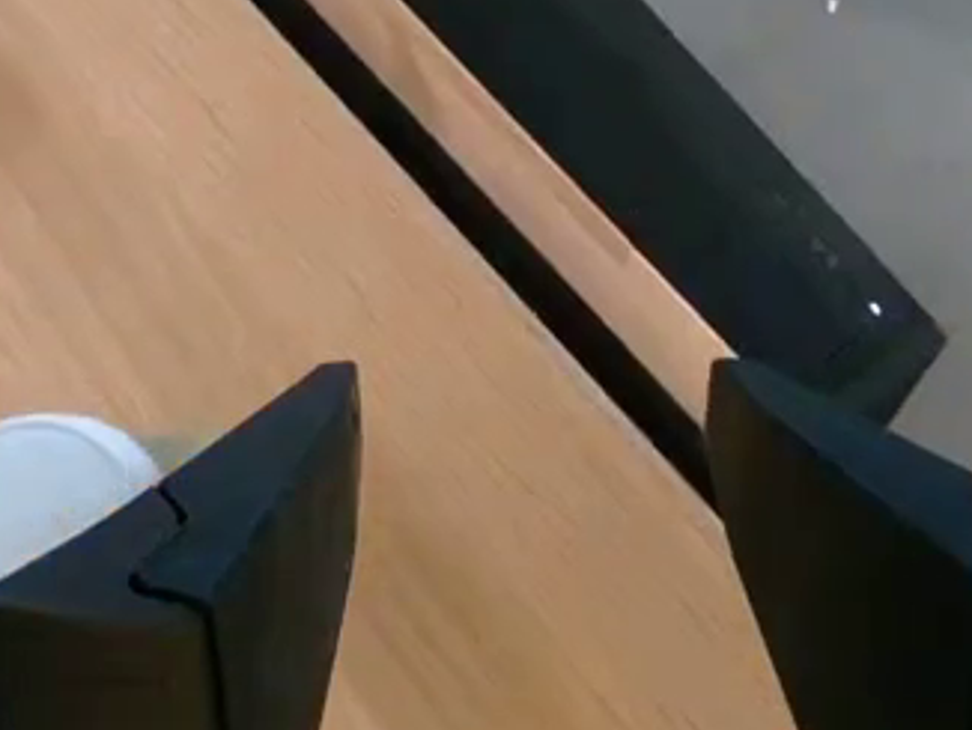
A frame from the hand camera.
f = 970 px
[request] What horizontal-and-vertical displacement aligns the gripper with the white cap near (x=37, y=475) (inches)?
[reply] Move 2.1 inches left and 0.1 inches down.
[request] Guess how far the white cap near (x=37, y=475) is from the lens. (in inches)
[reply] Roughly 3.9 inches.
